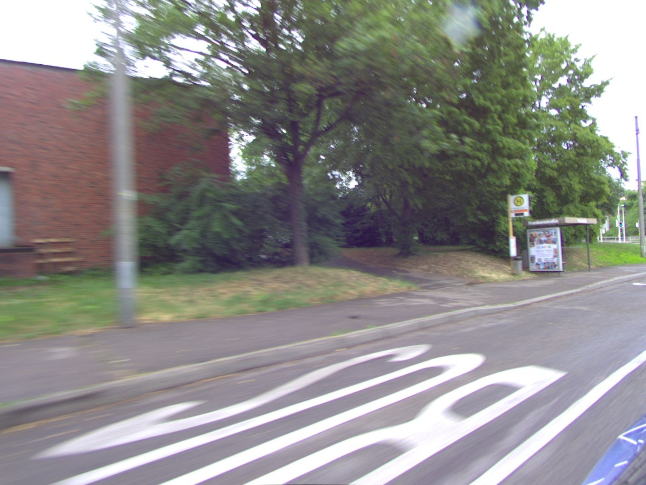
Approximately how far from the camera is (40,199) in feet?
38.3

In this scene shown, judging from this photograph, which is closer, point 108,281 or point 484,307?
point 484,307

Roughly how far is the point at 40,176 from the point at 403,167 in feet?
43.9

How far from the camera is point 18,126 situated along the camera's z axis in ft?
37.3

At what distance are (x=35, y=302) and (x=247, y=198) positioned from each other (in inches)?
282

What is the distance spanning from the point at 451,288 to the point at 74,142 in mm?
12685

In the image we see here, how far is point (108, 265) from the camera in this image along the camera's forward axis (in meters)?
12.9

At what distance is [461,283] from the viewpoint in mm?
14604

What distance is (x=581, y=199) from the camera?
24180 millimetres

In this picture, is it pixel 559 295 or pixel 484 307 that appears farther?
pixel 559 295

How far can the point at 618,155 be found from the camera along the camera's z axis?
71.3ft

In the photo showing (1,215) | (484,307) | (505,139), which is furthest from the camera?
(505,139)

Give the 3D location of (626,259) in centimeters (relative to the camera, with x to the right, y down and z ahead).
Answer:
(1954, 106, 2651)

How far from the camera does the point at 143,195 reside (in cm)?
1357

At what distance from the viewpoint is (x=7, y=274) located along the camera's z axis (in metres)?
10.2

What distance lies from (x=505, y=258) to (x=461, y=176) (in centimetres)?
495

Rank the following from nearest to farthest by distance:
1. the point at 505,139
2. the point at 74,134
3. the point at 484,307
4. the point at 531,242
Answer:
1. the point at 484,307
2. the point at 74,134
3. the point at 505,139
4. the point at 531,242

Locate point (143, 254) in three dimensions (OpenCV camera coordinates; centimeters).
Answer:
(-548, 34, 1210)

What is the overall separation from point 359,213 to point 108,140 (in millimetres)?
18976

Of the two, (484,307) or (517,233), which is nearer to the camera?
(484,307)

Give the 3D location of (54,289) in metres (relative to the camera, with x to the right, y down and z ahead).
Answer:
(-6.13, 1.04, 8.97)

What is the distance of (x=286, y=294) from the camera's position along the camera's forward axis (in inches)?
382

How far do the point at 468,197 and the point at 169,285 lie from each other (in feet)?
49.7
